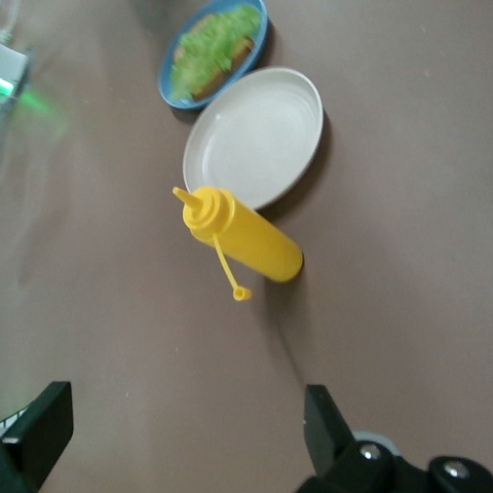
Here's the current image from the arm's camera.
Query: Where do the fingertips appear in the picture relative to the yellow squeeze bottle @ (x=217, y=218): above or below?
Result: below
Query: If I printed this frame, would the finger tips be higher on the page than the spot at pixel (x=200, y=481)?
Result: yes
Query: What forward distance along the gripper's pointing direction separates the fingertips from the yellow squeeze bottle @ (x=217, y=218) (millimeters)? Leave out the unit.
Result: 148
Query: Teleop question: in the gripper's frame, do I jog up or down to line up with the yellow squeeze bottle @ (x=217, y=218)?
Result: up
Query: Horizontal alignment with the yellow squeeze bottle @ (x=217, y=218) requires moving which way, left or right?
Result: right
